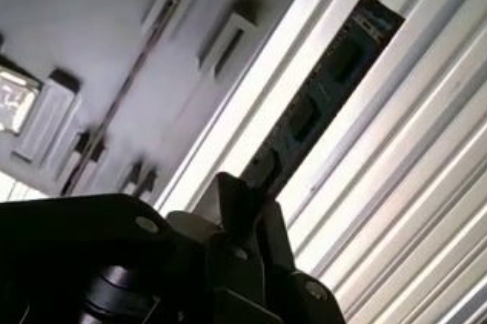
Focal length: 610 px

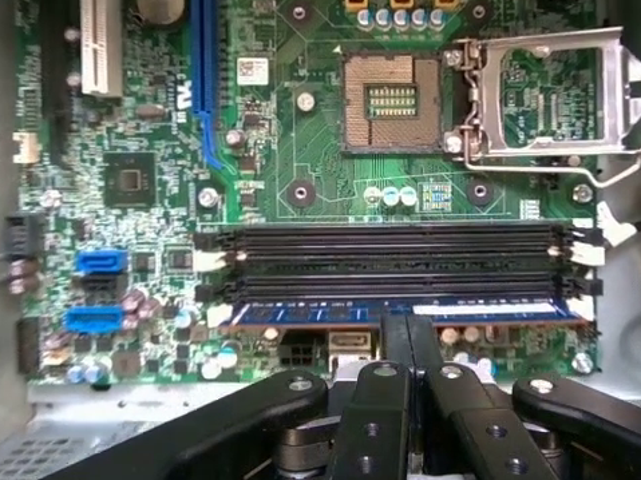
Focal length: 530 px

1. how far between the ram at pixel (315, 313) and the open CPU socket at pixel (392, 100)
Around 9 cm
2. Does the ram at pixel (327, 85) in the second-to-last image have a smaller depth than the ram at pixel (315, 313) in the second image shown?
Yes
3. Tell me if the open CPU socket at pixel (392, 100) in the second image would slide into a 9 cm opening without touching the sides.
Yes
